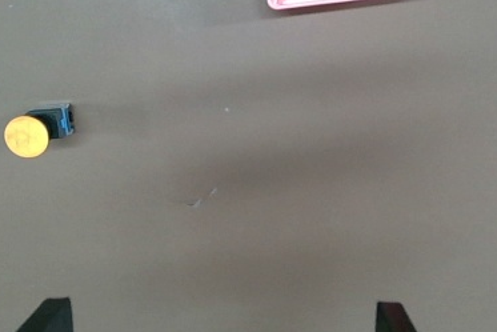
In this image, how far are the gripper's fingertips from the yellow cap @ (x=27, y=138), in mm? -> Around 364 mm
